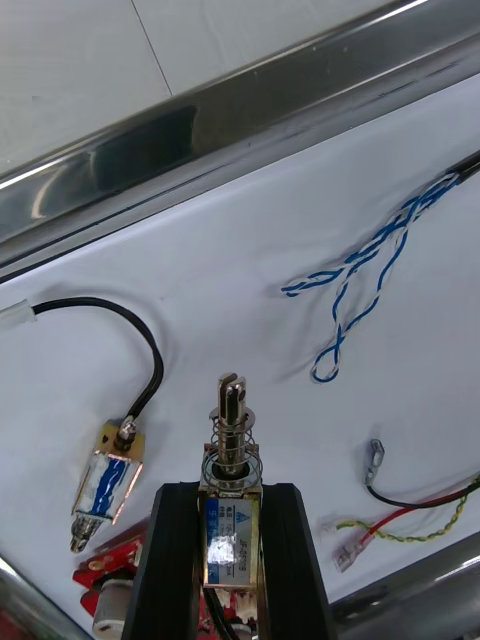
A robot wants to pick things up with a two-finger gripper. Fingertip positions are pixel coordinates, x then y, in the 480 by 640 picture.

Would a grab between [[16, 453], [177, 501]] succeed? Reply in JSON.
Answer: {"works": true}

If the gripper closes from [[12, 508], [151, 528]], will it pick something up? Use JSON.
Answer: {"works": false, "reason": "blocked"}

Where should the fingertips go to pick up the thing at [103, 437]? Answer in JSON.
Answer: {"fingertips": [[48, 469], [153, 490]]}

